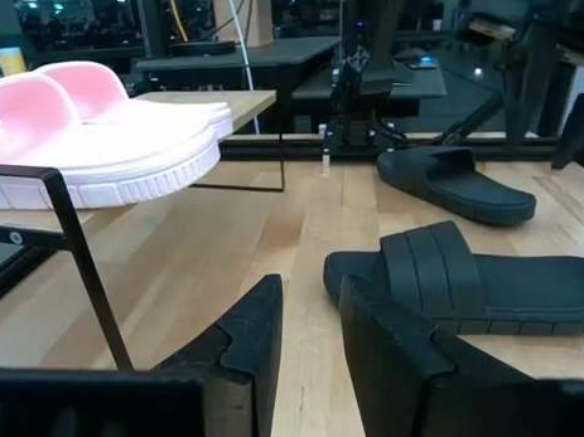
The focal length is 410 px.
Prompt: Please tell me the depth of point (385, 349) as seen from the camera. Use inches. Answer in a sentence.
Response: The z-distance from the camera to point (385, 349) is 2.8 inches.

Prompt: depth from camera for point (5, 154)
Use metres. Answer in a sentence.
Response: Point (5, 154) lies at roughly 0.251 metres from the camera.

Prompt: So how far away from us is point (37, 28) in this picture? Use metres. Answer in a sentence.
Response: From the viewpoint of this photo, point (37, 28) is 2.983 metres away.

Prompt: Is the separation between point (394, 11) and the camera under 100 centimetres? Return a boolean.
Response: true

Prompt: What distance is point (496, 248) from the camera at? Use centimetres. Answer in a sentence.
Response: Measured from the camera, point (496, 248) is 45.2 centimetres away.

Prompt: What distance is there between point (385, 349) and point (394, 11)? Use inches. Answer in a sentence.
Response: The direct distance between point (385, 349) and point (394, 11) works out to 24.2 inches.

